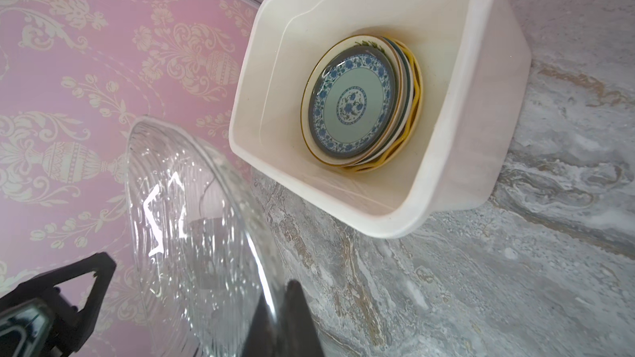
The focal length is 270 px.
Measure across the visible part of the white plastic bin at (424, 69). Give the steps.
True span ≈ 34.4 cm
Endpoints: (252, 31), (524, 91)
Apparent span = √((524 − 252)² + (91 − 31)²) = 279 px
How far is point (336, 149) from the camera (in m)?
0.399
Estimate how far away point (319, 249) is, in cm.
47.5
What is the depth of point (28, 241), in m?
0.537
